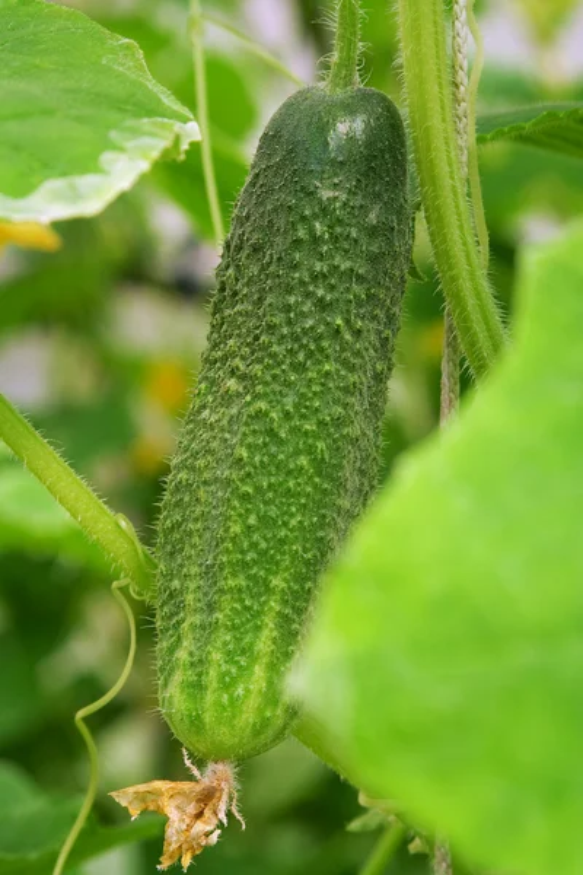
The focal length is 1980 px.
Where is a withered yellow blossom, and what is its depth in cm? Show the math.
Pixel: (187, 810)
Opposite edges: (133, 817), (235, 796)
Apparent size = √((235 − 133)² + (817 − 796)²) = 104 px
Physical size ≈ 1.9 cm
Depth = focal length × physical size / apparent size = 1980 × 1.9 / 104 = 36.2 cm
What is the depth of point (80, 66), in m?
0.35
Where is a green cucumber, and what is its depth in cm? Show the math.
Pixel: (280, 414)
Opposite edges: (204, 759), (356, 88)
Apparent size = √((356 − 204)² + (759 − 88)²) = 688 px
Physical size ≈ 12.4 cm
Depth = focal length × physical size / apparent size = 1980 × 12.4 / 688 = 35.7 cm
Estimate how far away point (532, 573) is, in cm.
23.9
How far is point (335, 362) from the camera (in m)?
0.36
